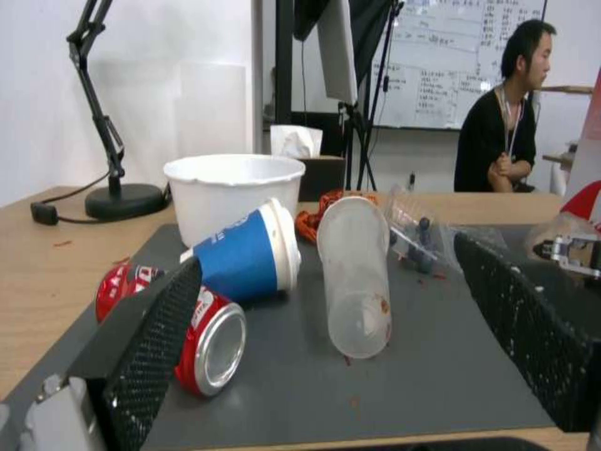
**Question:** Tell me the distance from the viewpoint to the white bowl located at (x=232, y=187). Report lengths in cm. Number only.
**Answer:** 40.5

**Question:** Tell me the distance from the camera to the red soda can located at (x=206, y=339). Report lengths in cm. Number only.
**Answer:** 22.6

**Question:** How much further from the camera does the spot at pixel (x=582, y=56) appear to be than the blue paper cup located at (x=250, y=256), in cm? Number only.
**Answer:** 233.6

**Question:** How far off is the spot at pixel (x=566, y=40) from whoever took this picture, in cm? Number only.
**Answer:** 261.6

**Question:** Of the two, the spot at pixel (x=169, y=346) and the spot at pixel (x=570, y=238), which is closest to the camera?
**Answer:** spot at pixel (x=169, y=346)

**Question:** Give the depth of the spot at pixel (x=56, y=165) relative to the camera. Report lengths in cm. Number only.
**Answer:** 74.8

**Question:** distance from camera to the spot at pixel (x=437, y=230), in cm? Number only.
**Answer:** 53.2

